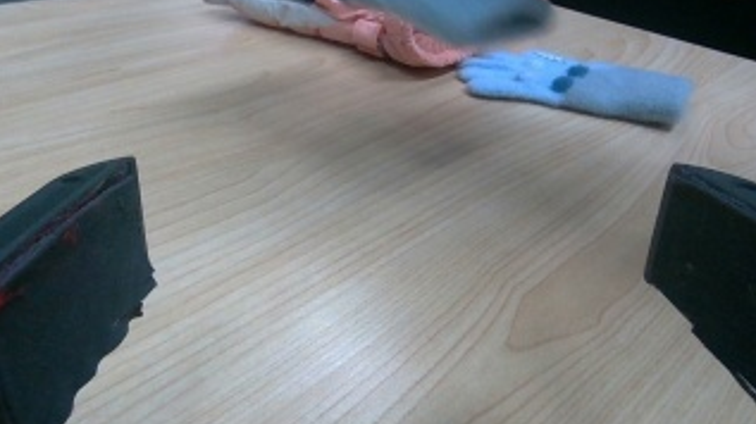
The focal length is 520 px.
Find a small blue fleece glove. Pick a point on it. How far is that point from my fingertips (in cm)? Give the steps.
Where the fingertips would meet: pixel (395, 192), depth: about 11.2 cm
Small blue fleece glove: pixel (602, 89), depth: about 29.4 cm
Forward = object depth - fingertip depth = 29.4 - 11.2 = 18.2 cm
Right of the fingertips: about 13.6 cm
Down from the fingertips: about -4.8 cm
Distance = sqrt(forward^2 + right^2 + down^2) = sqrt(18.2^2 + 13.6^2 + (-4.8)^2) = 23.2 cm
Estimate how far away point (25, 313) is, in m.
0.063
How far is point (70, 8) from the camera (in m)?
0.424
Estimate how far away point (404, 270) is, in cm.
18.4
